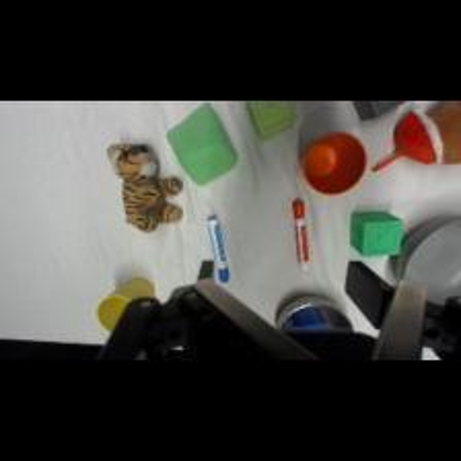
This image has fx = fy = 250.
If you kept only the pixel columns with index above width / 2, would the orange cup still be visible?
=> Yes
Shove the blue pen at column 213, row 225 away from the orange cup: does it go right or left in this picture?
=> Left
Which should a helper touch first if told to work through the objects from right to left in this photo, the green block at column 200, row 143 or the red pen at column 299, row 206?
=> The red pen
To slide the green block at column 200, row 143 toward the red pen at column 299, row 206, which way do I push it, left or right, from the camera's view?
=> Right
